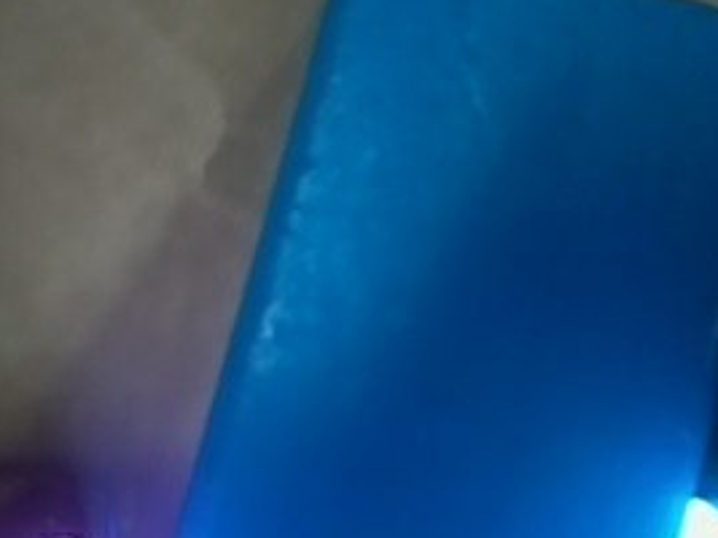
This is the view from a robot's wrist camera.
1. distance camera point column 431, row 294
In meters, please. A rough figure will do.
0.06 meters
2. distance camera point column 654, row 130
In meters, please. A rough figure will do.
0.06 meters
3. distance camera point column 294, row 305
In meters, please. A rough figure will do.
0.06 meters
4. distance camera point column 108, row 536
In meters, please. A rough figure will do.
0.07 meters
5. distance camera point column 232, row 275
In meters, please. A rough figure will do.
0.07 meters
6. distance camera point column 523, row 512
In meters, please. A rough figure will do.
0.06 meters
